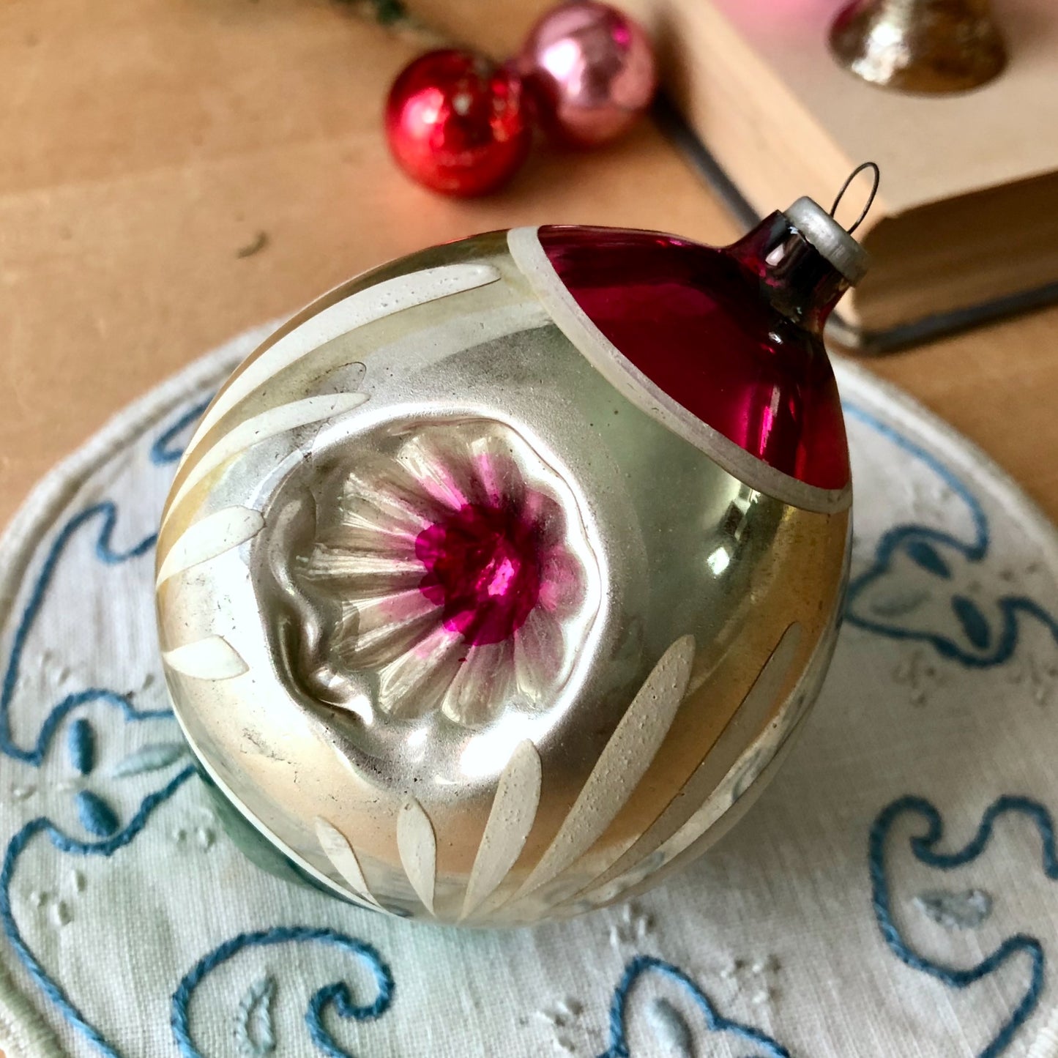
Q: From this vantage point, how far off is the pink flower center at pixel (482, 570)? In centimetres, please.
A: Approx. 15.1cm.
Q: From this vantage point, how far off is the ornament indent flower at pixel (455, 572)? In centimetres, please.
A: Approx. 15.0cm.
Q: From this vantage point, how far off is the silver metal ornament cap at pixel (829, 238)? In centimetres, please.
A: Approx. 15.4cm.
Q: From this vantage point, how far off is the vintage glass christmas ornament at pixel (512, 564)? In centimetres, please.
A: Approx. 15.0cm.
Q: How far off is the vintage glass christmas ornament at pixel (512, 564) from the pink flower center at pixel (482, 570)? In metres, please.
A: Approx. 0.003m.
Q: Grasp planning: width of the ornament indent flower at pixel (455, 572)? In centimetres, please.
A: Approx. 2.7cm.
